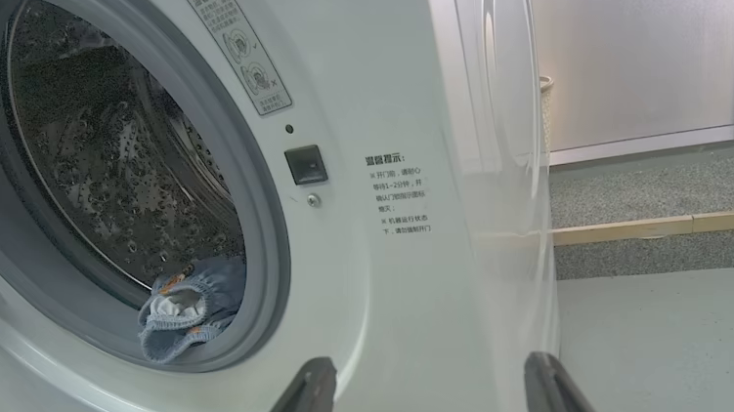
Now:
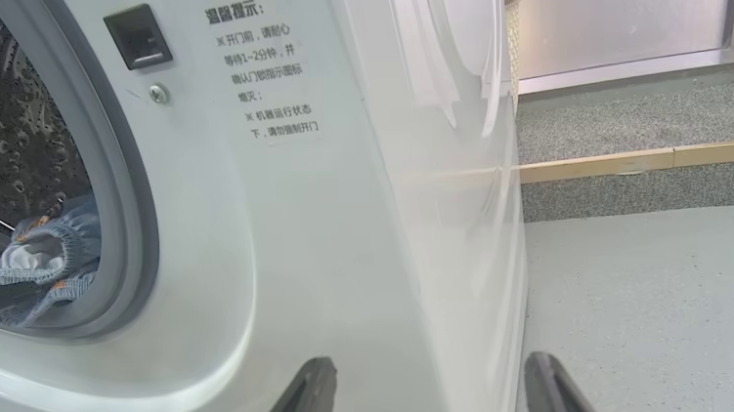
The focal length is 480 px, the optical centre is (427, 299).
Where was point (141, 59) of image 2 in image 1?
[306, 178]
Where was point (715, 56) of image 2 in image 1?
[730, 131]
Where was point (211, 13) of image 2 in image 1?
[369, 159]
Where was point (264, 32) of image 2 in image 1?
[403, 171]
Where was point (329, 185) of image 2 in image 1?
[432, 265]
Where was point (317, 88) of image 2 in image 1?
[434, 205]
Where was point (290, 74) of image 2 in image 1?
[416, 196]
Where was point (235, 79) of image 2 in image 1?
[378, 198]
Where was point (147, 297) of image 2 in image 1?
[266, 341]
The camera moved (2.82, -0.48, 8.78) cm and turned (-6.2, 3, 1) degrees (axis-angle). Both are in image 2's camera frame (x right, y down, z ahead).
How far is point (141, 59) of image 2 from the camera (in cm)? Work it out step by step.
Match in image 1: (306, 178)
Lens distortion: small
Without the rotation = (306, 178) rotated by (6.2, -3, -1) degrees = (272, 121)
Shift in x = 272 − 141 = 131 px
Pixels from centre = 272 − 427 = -155 px
Depth = (focal length × move right − pixels from centre × move ahead) / shift = (480 × 2.82 − (-155) × 8.78) / 131 = (1353.6 − (-1360.9)) / 131 = 2714.5 / 131 = 20.7 cm
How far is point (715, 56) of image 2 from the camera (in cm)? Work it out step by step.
Match in image 1: (730, 131)
Lens distortion: too large to triangulate
Depth by eye ≈ 102.0 cm
